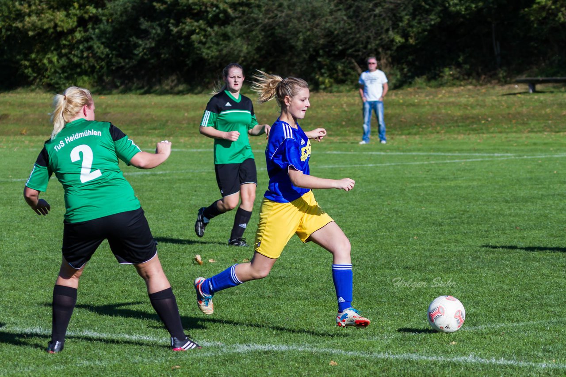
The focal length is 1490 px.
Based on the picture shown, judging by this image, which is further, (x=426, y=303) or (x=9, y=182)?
(x=9, y=182)

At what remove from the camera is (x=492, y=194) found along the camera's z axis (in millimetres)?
24500

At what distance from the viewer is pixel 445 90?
238 ft

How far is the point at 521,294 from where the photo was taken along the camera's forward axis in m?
12.2

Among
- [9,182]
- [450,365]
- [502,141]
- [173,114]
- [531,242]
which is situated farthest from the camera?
[173,114]

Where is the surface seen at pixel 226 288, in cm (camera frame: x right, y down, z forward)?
(-43, 75, 1125)

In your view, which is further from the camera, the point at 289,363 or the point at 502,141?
the point at 502,141

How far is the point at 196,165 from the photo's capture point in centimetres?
3675

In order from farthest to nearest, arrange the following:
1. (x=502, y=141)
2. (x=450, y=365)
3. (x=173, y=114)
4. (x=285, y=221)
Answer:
(x=173, y=114), (x=502, y=141), (x=285, y=221), (x=450, y=365)

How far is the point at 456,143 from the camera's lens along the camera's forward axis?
4537 centimetres

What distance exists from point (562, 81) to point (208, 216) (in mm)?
47435

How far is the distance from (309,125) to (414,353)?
50.5 meters

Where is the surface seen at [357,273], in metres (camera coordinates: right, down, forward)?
(0.70, 0.81, 14.09)

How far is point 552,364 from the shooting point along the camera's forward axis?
8.55m

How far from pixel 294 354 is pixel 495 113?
157 ft

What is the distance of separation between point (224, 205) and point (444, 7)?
6086cm

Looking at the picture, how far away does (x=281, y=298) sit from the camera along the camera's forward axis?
40.6 ft

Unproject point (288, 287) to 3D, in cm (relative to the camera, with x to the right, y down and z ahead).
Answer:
(4, 87, 1314)

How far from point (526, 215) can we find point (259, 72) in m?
8.59

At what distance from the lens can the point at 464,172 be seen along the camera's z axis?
3078 cm

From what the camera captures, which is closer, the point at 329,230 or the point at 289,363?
the point at 289,363

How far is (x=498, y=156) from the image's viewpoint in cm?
3666

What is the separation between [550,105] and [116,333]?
47.7 metres
